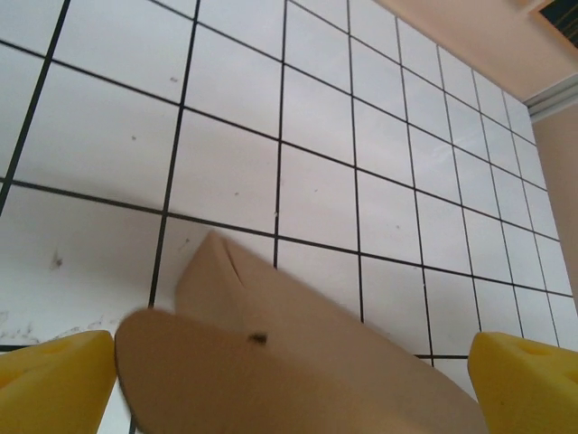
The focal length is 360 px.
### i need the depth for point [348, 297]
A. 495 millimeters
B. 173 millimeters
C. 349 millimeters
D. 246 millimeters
C.

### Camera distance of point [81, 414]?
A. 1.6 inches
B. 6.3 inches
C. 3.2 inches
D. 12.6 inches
C.

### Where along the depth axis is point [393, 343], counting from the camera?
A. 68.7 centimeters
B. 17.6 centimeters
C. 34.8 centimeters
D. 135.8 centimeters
C.

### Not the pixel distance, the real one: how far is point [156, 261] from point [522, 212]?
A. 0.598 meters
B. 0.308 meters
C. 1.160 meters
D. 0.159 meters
A.

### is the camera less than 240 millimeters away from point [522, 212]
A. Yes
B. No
B.

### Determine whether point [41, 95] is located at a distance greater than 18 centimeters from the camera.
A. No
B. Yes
B.

